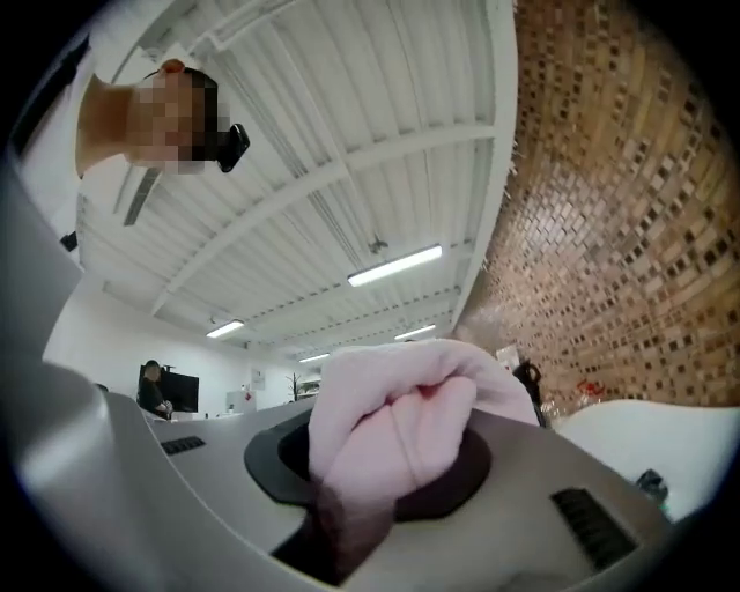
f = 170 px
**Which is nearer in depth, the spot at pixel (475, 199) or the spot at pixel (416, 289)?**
the spot at pixel (475, 199)

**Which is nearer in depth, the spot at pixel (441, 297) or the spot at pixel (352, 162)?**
the spot at pixel (352, 162)

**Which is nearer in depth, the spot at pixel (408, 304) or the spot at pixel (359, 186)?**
the spot at pixel (359, 186)

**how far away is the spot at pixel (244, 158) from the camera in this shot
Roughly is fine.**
1.0 metres

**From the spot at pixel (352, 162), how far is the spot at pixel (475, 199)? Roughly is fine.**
1.6 metres

